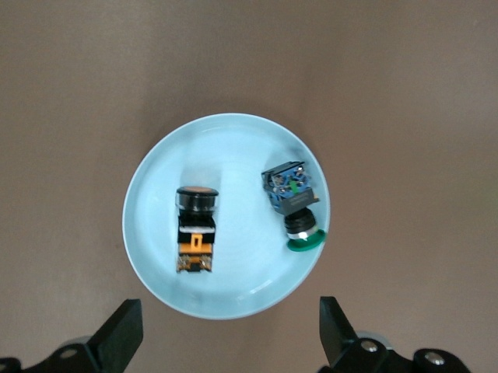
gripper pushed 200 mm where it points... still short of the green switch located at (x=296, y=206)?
Nope.

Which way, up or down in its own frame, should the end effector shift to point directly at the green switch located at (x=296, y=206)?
Move the gripper up.

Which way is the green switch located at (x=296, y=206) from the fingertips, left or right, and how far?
Approximately 49 mm right.

